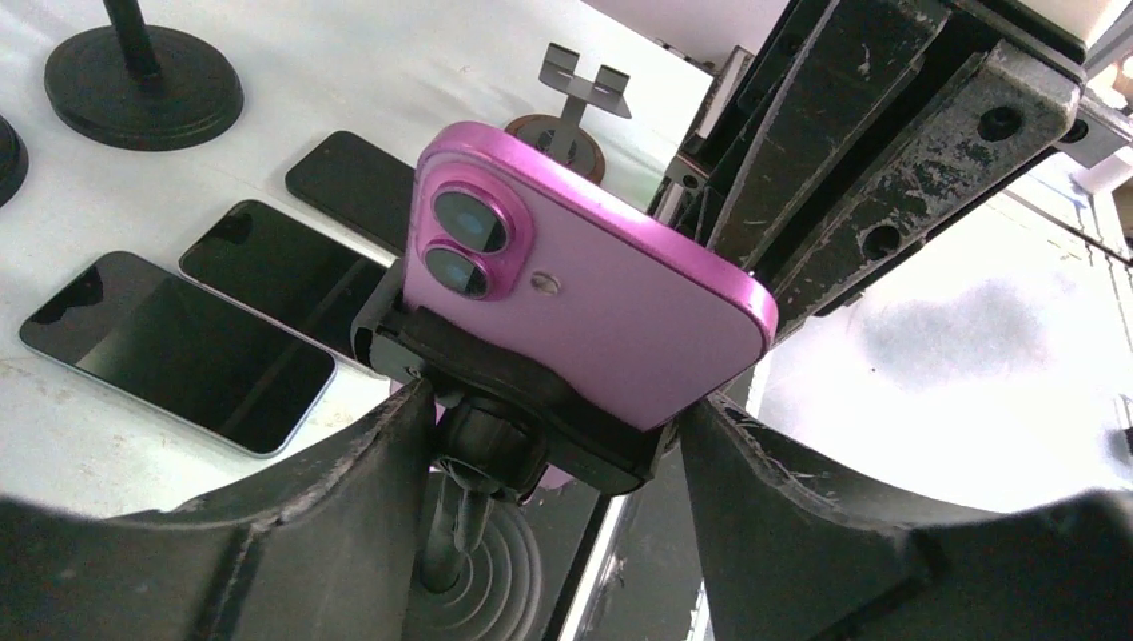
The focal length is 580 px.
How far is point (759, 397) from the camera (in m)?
0.44
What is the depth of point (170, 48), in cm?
40.8
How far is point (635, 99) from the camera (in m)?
0.58
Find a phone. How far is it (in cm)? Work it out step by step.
Pixel: (135, 327)
Edges: (61, 291), (306, 413)
Apparent span = sqrt((306 - 61)^2 + (413 - 291)^2) = 274 px
True span ≈ 14.8 cm
Depth = focal length * true span / apparent span = 580 * 14.8 / 274 = 31.3 cm
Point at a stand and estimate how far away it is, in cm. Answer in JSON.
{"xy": [139, 80], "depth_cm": 38.7}
